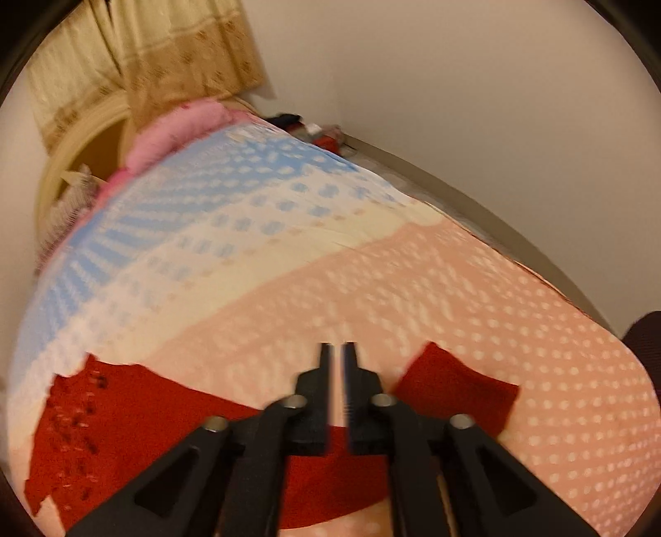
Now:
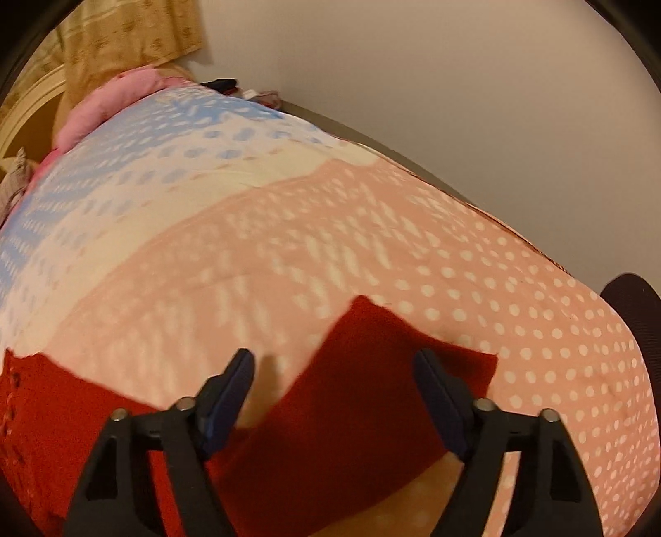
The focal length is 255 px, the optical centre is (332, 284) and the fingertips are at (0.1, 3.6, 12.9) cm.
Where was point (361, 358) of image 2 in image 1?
[429, 383]
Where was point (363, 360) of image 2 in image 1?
[430, 385]
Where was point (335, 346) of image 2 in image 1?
[410, 376]
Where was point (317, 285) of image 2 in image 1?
[401, 332]
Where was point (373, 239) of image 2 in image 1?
[440, 297]
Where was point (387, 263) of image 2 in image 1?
[449, 316]
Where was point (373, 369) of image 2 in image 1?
[436, 391]
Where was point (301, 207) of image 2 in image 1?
[387, 269]
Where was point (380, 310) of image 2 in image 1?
[443, 352]
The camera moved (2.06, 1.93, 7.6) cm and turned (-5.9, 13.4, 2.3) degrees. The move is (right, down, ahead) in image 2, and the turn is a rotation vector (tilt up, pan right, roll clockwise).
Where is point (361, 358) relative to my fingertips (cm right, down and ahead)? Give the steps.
In image 1: (429, 383)
Lens distortion: too large to triangulate
Estimated depth: about 13.8 cm
Right of the camera = (x - centre x) * depth / focal length = (361 - 332) * 13.8 / 255 = 1.6 cm
Down from the camera = (y - centre y) * depth / focal length = (358 - 284) * 13.8 / 255 = 4.0 cm
From the fingertips = (right, down, depth) - fingertips = (1.6, 4.0, 13.8) - (0.1, 3.6, 12.9) = (1.5, 0.4, 0.9) cm
Is that point where the fingertips would close? maybe
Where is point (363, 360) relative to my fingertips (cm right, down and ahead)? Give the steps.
In image 1: (430, 385)
Lens distortion: too large to triangulate
Estimated depth: about 13.7 cm
Right of the camera = (x - centre x) * depth / focal length = (363 - 332) * 13.7 / 255 = 1.7 cm
Down from the camera = (y - centre y) * depth / focal length = (360 - 284) * 13.7 / 255 = 4.1 cm
From the fingertips = (right, down, depth) - fingertips = (1.7, 4.1, 13.7) - (0.1, 3.6, 12.9) = (1.6, 0.5, 0.8) cm
Is that point where the fingertips would close? maybe
